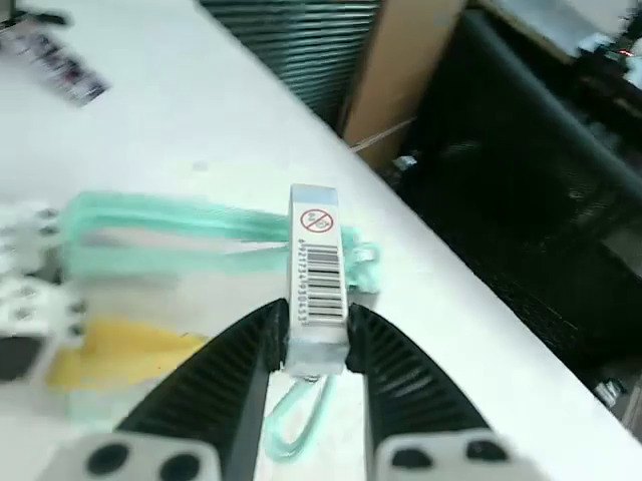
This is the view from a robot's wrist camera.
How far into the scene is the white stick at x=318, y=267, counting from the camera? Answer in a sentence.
In camera coordinates, the white stick at x=318, y=267 has a depth of 14.9 cm.

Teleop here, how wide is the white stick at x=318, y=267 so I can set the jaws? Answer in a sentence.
A gripper closing on the white stick at x=318, y=267 needs an opening of about 1.8 cm.

